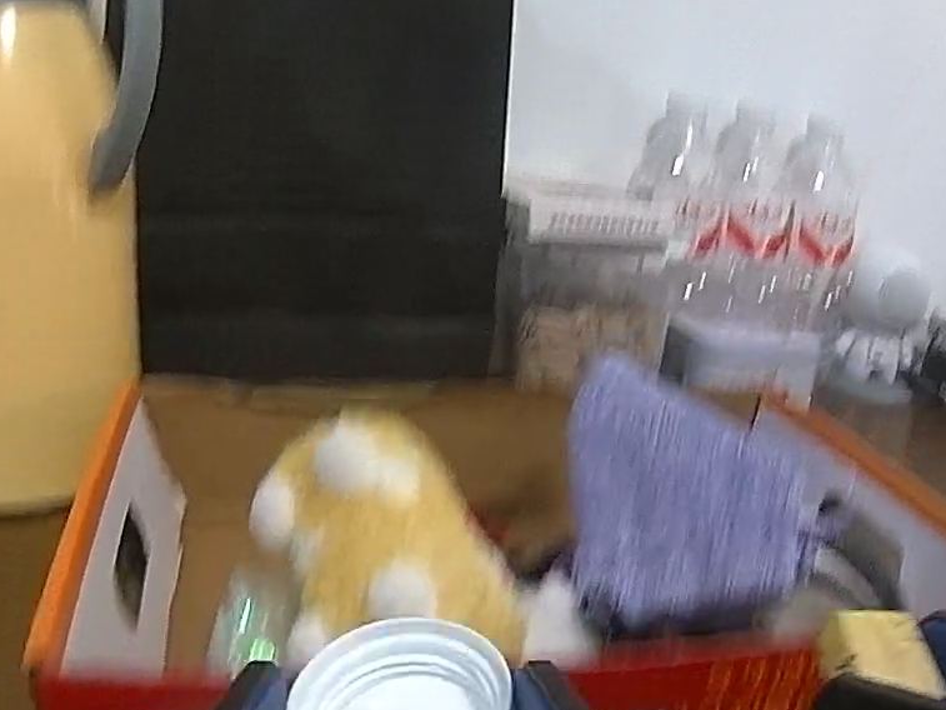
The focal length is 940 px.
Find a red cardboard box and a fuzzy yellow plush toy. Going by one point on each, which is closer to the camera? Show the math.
Red cardboard box: at (110, 608), depth ≈ 29.2 cm
Fuzzy yellow plush toy: at (398, 544), depth ≈ 25.1 cm
Compare the depths: 25.1 < 29.2
Closer: fuzzy yellow plush toy
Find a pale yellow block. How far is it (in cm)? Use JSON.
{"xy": [885, 648], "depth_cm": 17.1}
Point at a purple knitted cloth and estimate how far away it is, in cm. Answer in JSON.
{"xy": [685, 519], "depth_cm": 30.7}
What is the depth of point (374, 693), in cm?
14.7
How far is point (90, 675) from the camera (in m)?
0.218
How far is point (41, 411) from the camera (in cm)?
43.8
